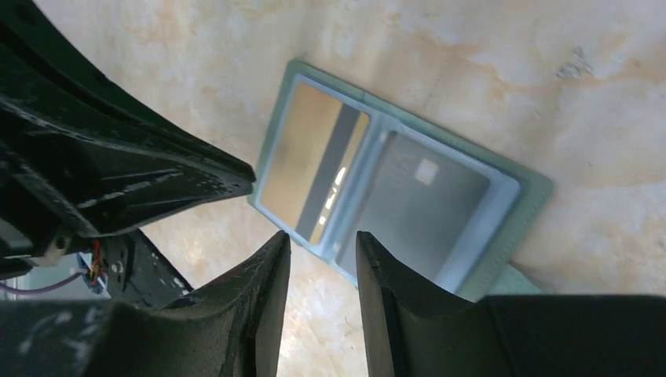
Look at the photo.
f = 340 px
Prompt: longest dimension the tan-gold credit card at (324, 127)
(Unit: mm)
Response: about 87 millimeters

